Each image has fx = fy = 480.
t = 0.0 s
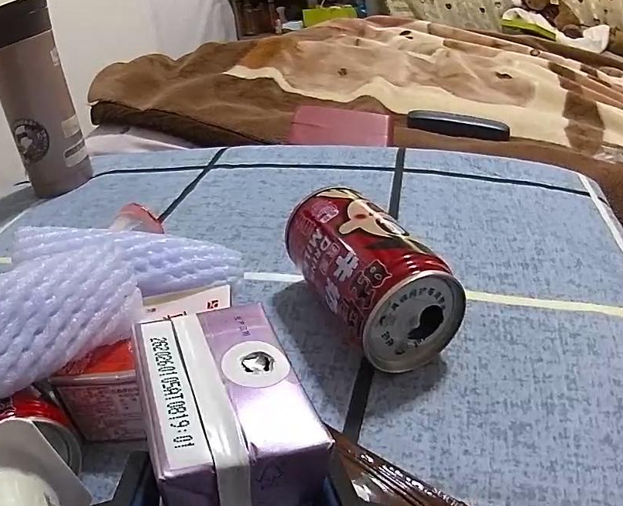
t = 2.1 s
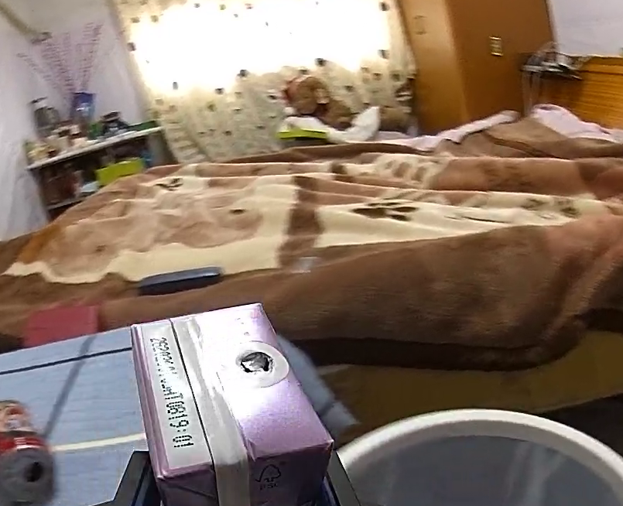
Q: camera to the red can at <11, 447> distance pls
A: The red can at <11, 447> sits about 261 mm away.
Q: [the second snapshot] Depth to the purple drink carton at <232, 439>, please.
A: Close to 87 mm.
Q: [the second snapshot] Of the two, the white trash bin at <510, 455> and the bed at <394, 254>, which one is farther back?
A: My answer is the bed.
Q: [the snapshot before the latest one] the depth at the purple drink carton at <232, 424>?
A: Looks like 91 mm.
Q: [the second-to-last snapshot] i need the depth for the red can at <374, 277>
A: About 179 mm from the camera.
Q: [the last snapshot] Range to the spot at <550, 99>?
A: It's about 1841 mm away.
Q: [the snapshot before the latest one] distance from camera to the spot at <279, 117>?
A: Looks like 636 mm.
